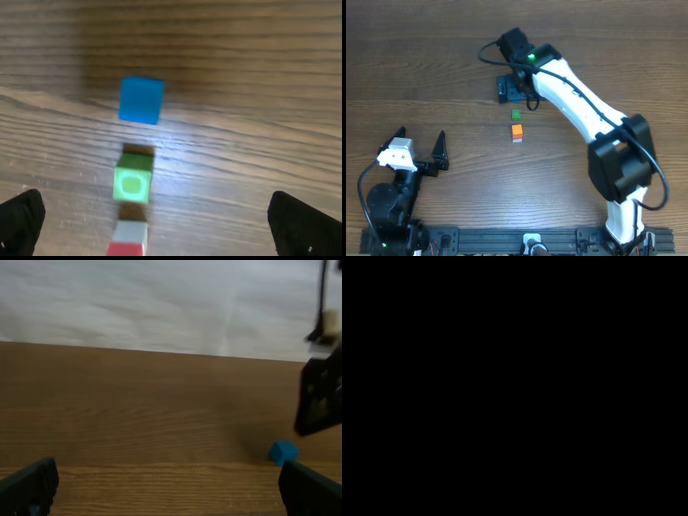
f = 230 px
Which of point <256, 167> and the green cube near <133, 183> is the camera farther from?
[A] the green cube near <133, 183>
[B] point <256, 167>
[B] point <256, 167>
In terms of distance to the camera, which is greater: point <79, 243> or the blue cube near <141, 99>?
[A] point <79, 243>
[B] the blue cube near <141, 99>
[A] point <79, 243>
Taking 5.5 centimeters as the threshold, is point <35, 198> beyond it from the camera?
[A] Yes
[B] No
[A] Yes
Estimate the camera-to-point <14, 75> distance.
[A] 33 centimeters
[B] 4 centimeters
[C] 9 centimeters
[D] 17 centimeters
[D] 17 centimeters
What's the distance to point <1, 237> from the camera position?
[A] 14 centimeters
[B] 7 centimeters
[B] 7 centimeters
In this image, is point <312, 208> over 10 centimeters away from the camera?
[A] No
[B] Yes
[A] No
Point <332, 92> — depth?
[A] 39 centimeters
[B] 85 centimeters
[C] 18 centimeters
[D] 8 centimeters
[C] 18 centimeters
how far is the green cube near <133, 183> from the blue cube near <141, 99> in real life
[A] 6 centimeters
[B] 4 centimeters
[A] 6 centimeters
